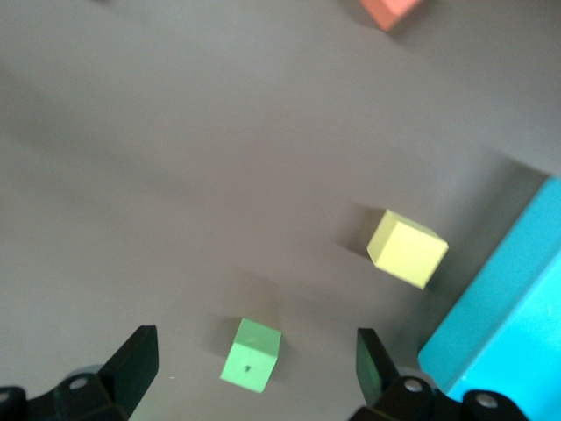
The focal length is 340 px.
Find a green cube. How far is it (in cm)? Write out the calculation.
Location: (250, 354)
Opposite edges: (230, 347), (274, 364)
Size in pixels = sqrt((274 - 230)^2 + (364 - 347)^2) = 47 px
True size: about 6.1 cm
Depth = focal length * true size / size in pixels = 340 * 6.1 / 47 = 44.1 cm
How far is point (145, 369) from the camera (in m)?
0.136
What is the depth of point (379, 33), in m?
0.383
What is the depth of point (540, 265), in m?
0.347
